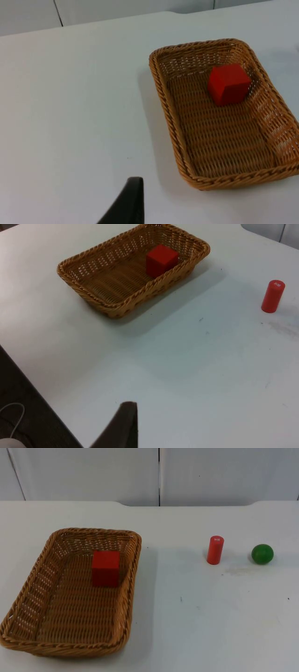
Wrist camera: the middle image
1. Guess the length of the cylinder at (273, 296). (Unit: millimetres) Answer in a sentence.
Taking its longest dimension, the cylinder at (273, 296) measures about 66 millimetres.
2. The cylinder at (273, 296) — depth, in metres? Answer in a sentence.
In this image, the depth of the cylinder at (273, 296) is roughly 0.531 metres.
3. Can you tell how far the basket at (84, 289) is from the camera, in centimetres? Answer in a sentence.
The estimated depth of the basket at (84, 289) from the camera is 53.4 centimetres.
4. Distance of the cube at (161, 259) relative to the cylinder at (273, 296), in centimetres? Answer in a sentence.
The segment joining the cylinder at (273, 296) and the cube at (161, 259) has a length of 22.8 centimetres.
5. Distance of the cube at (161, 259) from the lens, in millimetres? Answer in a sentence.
Measured from the camera, the cube at (161, 259) is 585 millimetres away.
